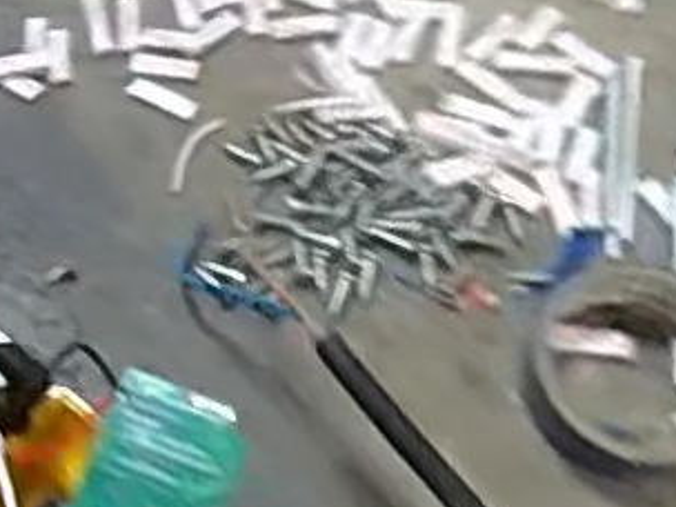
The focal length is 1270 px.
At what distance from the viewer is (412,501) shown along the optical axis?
0.338 metres

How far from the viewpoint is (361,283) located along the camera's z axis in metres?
0.361

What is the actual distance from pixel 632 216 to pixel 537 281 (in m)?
0.038

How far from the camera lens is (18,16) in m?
0.386

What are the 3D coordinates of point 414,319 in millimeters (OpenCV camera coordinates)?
(20, 17, 360)

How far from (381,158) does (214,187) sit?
0.163 feet

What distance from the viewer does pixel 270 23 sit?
401 mm

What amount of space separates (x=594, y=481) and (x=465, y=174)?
9.1 cm

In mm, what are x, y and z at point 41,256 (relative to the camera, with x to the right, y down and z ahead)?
(-82, 1, 349)

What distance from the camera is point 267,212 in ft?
1.207

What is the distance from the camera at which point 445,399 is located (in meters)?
0.351

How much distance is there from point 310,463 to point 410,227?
75 mm

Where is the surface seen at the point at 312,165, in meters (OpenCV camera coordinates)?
(-0.008, -0.026, 0.375)

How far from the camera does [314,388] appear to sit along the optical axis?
0.352 metres

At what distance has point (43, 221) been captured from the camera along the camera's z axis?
0.357 meters

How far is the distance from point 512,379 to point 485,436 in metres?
0.018

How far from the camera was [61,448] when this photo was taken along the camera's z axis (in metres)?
0.311

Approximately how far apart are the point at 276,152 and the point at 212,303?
51mm
